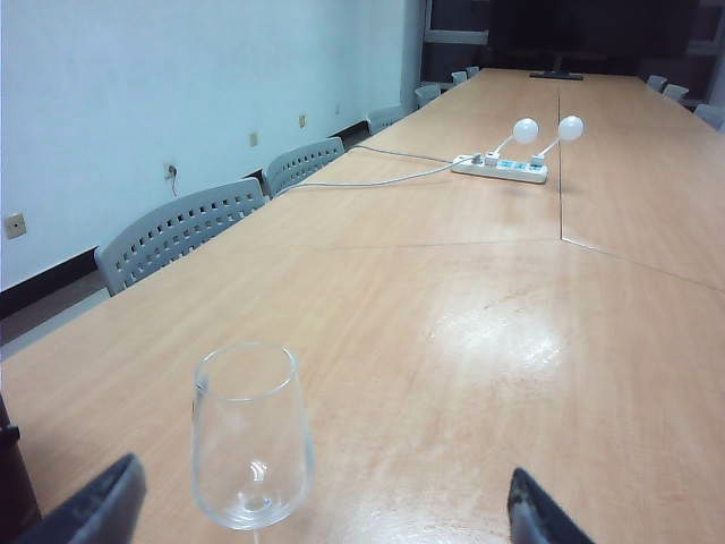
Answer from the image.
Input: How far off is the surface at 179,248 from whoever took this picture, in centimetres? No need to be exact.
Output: 106 centimetres
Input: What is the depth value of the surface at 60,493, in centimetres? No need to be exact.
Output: 49 centimetres
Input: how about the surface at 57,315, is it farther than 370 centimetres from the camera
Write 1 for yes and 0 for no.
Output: 0
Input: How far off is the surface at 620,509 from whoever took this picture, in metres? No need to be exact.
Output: 0.49 metres
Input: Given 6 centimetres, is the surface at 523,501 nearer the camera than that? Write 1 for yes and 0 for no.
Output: 0
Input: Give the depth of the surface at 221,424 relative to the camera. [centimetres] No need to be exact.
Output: 28 centimetres
